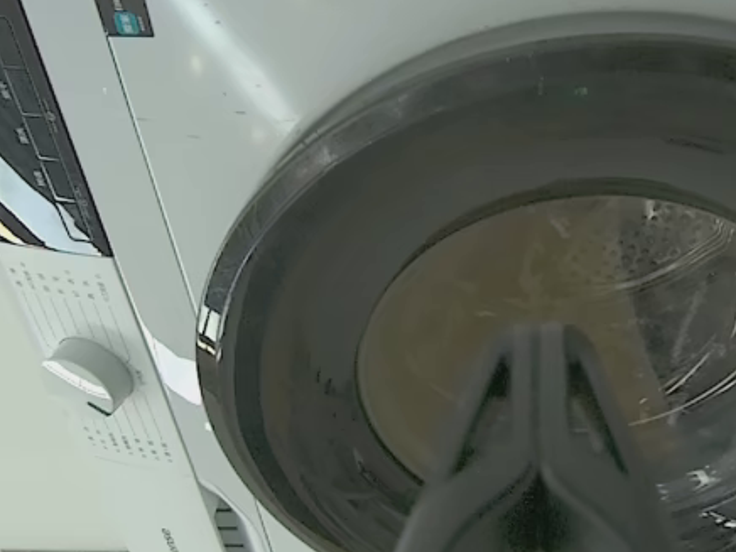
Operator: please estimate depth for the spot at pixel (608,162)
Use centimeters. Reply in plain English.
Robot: The distance between the lens and the spot at pixel (608,162) is 39.7 cm.
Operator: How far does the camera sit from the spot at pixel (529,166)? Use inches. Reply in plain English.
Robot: The spot at pixel (529,166) has a depth from the camera of 15.9 in.
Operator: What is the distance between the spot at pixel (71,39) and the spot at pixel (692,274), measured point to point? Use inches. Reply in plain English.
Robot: The real-world distance between the spot at pixel (71,39) and the spot at pixel (692,274) is approximately 14.4 in.
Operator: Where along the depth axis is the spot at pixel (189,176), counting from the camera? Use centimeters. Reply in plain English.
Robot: The spot at pixel (189,176) sits 47.6 cm from the camera.
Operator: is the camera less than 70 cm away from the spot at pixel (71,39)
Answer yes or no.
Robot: Yes
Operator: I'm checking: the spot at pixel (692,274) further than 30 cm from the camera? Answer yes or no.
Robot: Yes
